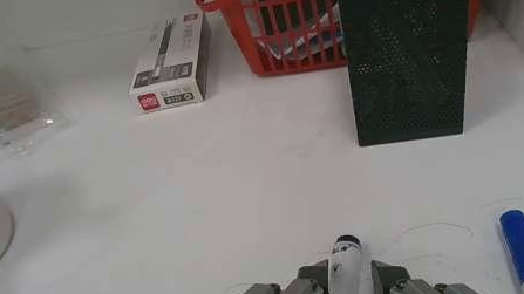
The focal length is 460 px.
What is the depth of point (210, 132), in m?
0.353
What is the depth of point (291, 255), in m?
0.256
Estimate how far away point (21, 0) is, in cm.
49.1
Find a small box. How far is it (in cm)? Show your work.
Pixel: (171, 74)
Opposite edges: (138, 60), (207, 64)
Span in the image = √((207 − 138)² + (64 − 60)²) = 69 px
Actual span ≈ 6.3 cm
Depth = focal length × actual span ÷ span in the image = 460 × 6.3 ÷ 69 = 42.0 cm
